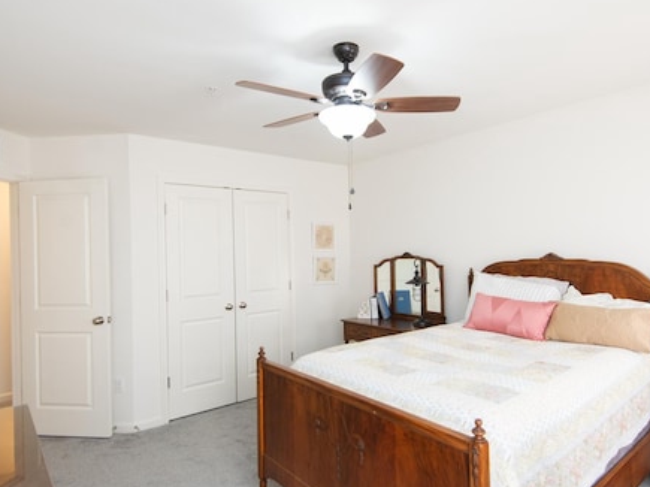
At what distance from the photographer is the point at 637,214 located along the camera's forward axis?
2.81 metres

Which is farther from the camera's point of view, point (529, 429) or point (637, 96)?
point (637, 96)

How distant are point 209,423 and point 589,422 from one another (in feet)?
9.96

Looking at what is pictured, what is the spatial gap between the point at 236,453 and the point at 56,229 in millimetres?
2332

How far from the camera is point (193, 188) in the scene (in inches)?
164

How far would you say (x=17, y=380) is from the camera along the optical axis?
3.88 meters

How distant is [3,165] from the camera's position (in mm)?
3731

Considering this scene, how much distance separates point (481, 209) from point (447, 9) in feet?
7.10

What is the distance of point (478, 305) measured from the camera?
10.5 ft

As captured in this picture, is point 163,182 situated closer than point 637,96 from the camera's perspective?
No

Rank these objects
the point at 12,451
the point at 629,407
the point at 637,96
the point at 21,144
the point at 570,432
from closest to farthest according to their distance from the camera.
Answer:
the point at 12,451, the point at 570,432, the point at 629,407, the point at 637,96, the point at 21,144

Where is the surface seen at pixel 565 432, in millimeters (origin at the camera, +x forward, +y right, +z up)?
(1667, 947, -742)

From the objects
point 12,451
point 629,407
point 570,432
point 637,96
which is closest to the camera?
point 12,451

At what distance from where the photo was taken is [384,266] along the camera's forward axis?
4.69 meters

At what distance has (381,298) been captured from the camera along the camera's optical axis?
4477 millimetres

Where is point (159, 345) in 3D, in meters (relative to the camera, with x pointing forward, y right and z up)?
(3.94, -1.42, -0.89)

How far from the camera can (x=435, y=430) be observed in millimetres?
1457

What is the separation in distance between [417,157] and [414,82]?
1.71 metres

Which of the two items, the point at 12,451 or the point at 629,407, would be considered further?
the point at 629,407

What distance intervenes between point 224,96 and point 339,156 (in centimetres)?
195

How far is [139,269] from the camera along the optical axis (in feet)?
12.7

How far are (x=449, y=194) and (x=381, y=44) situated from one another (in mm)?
2107

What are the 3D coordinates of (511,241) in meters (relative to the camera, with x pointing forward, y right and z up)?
(3.54, 1.54, 0.02)
